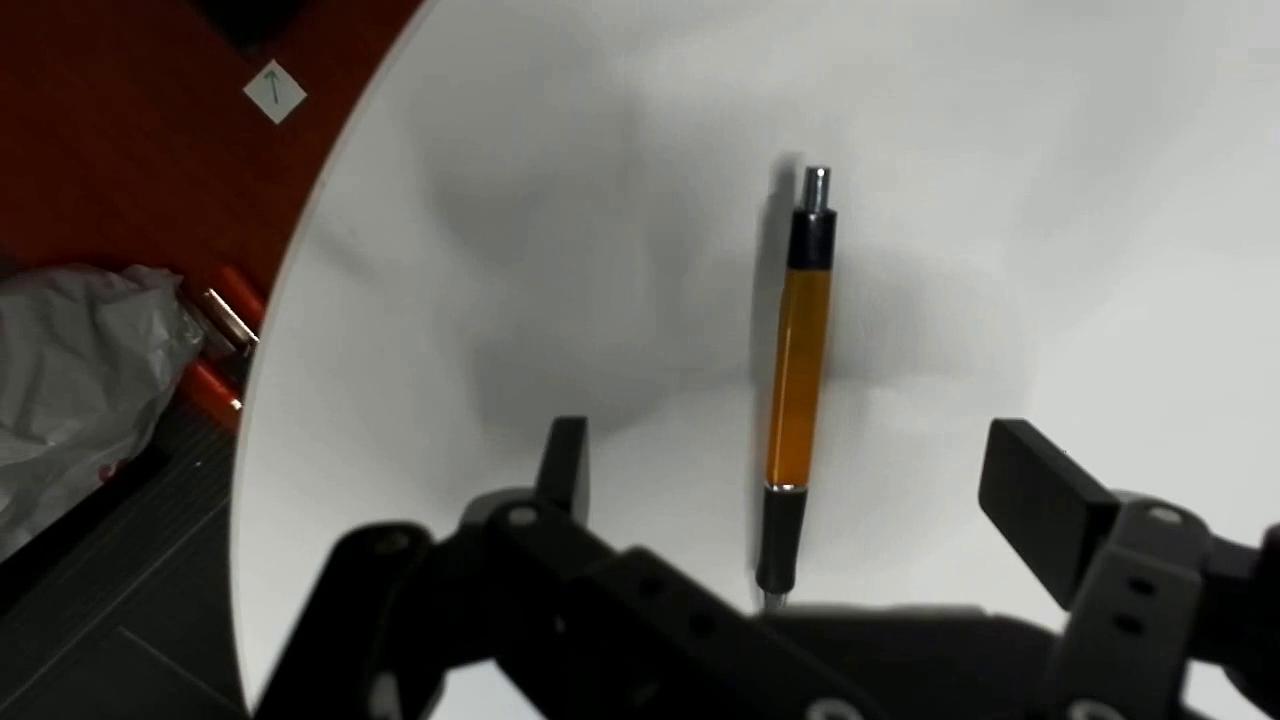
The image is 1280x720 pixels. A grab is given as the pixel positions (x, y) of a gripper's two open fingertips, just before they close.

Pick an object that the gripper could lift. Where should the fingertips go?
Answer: [[719, 394], [844, 393]]

